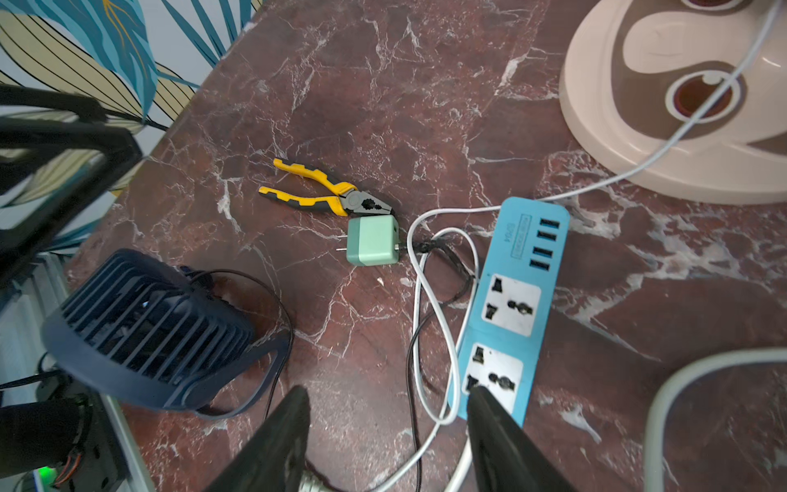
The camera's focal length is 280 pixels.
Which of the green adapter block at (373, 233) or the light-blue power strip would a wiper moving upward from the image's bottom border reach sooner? The light-blue power strip.
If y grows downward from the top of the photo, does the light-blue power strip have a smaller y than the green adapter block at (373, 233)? No.
